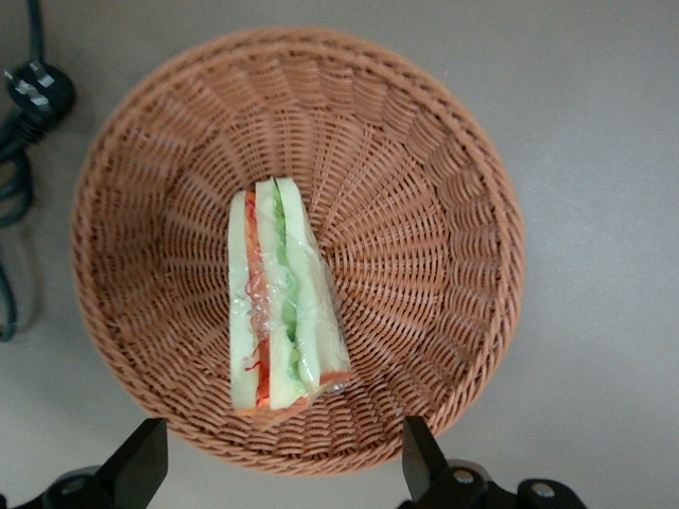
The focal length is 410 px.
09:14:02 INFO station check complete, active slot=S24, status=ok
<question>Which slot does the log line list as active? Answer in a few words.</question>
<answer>Slot S24</answer>
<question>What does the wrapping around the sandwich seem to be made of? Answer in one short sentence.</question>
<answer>It seems to be made of clear plastic.</answer>
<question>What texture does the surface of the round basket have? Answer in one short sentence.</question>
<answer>It has a woven texture with strands spreading out from the middle.</answer>
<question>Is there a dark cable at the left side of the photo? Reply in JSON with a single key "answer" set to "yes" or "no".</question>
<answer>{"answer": "yes"}</answer>
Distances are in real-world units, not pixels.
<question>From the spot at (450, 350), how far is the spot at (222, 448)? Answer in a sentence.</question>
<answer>The vector from the spot at (450, 350) to the spot at (222, 448) has a length of 17.4 cm.</answer>
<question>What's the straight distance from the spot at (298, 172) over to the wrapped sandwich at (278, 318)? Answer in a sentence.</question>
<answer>The distance from the spot at (298, 172) to the wrapped sandwich at (278, 318) is 12.1 cm.</answer>
